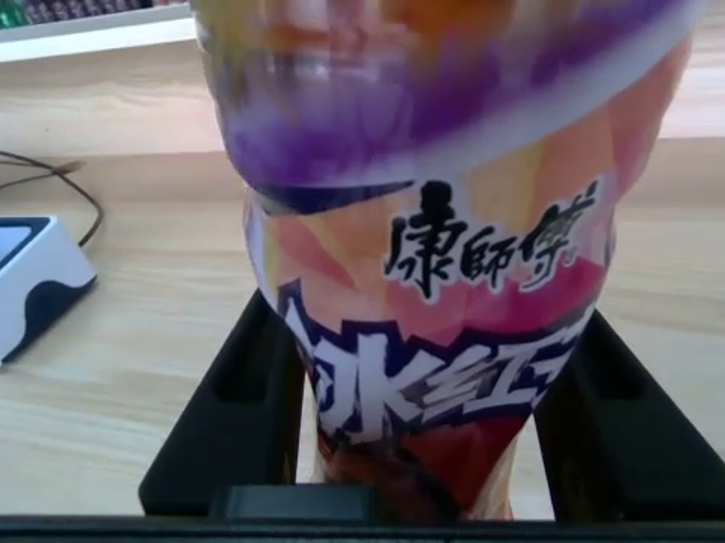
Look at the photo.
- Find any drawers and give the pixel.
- This photo doesn't show any drawers.
